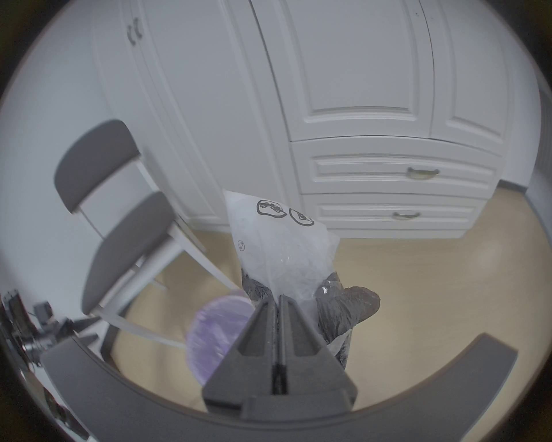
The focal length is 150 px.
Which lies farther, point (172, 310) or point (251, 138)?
point (172, 310)

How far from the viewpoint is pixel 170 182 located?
2.157 ft

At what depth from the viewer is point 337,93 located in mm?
268

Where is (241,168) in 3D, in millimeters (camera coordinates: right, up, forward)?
(-122, 190, 505)

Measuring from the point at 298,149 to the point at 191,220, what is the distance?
0.80 metres

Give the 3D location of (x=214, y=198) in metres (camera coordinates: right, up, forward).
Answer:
(-0.286, 0.111, 0.663)

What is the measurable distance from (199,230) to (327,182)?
2.897 feet

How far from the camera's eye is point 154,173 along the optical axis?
0.64m

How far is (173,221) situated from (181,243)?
0.07 metres

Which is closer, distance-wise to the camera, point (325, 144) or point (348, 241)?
point (325, 144)

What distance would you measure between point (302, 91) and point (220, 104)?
23.2 cm

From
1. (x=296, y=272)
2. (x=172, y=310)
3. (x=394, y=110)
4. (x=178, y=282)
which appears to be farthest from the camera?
(x=178, y=282)

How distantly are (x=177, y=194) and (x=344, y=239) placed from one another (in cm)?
88.9

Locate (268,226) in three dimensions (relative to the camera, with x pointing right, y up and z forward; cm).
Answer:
(-0.5, -0.3, 9.9)

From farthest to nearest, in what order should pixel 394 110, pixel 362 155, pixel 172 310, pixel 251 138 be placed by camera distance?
pixel 172 310, pixel 251 138, pixel 362 155, pixel 394 110

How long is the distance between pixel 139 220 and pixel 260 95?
0.48m

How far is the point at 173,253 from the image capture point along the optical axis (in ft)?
1.08

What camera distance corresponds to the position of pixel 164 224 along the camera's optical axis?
0.28m

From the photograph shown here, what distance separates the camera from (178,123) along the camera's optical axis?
409 mm

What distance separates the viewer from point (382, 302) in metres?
0.41

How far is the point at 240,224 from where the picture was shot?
4.11 inches

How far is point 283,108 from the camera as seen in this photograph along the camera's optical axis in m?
0.33
